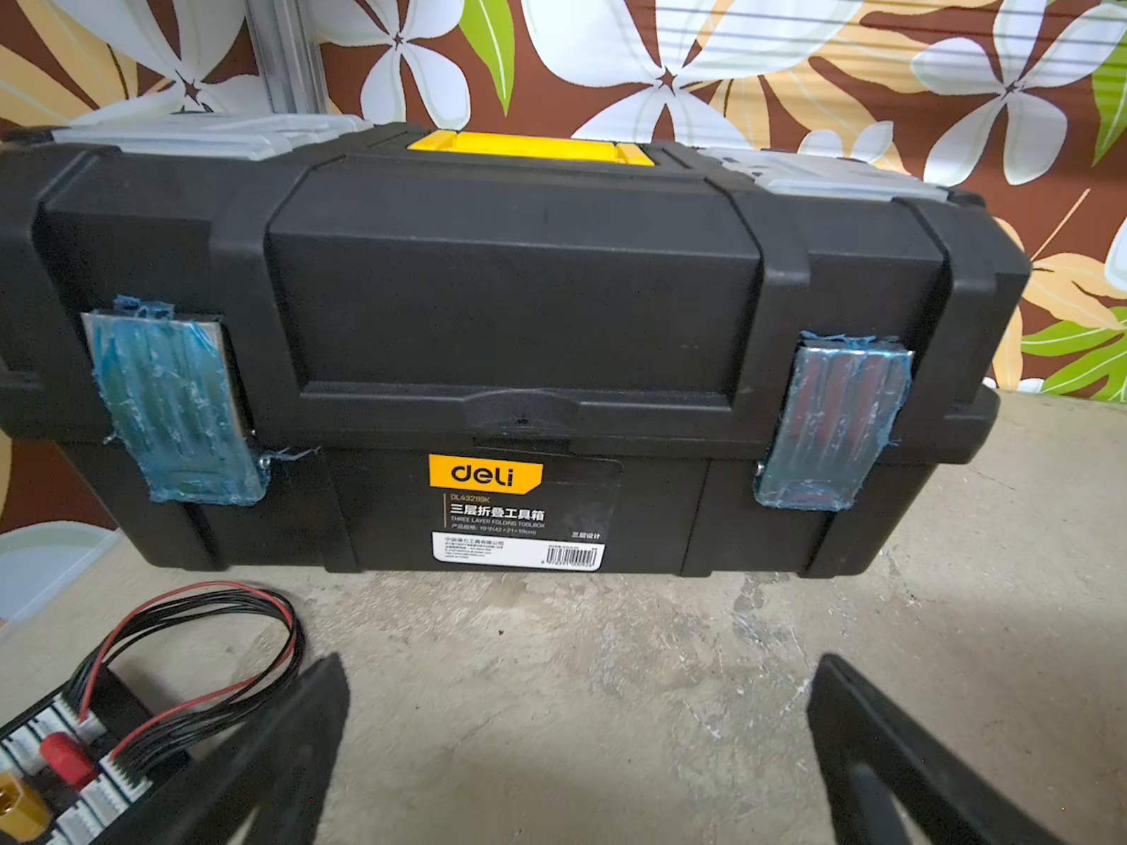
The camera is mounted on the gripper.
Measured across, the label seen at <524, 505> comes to 8.2 centimeters.
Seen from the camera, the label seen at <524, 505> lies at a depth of 21.9 centimeters.
